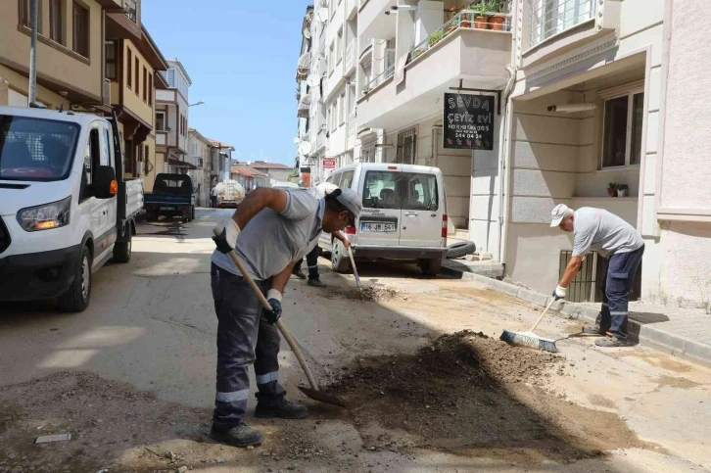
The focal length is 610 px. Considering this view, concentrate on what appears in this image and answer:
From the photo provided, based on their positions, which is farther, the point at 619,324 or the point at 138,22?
the point at 138,22

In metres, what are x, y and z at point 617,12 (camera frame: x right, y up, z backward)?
(4.00, 3.43, -9.36)

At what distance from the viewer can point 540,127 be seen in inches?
499

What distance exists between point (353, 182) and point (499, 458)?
7.61 meters

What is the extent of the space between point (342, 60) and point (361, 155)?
6499 millimetres

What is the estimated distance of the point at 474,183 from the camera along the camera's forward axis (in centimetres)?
1419

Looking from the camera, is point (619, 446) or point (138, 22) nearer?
point (619, 446)

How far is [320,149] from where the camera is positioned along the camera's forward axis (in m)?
39.4

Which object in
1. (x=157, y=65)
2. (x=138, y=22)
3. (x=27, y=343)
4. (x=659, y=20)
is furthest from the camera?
(x=157, y=65)

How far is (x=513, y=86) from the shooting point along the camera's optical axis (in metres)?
12.5

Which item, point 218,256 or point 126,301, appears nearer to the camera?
point 218,256

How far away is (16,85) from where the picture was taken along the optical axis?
545 inches

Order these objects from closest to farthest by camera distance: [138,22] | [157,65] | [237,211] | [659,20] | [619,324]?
[237,211] → [619,324] → [659,20] → [138,22] → [157,65]

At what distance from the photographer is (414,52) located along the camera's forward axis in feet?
52.0

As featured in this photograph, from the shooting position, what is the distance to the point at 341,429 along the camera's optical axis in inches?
151

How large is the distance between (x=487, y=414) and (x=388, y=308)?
3.75m

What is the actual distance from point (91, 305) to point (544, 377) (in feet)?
16.5

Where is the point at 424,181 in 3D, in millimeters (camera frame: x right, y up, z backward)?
(1226, 974, -10875)

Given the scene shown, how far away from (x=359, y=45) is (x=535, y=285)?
15662mm

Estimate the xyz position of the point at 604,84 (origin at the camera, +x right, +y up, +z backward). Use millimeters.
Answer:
(4805, 2927, -11805)

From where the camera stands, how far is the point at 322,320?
701 cm

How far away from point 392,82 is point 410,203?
7147 mm

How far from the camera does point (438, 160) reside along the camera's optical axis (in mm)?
16922
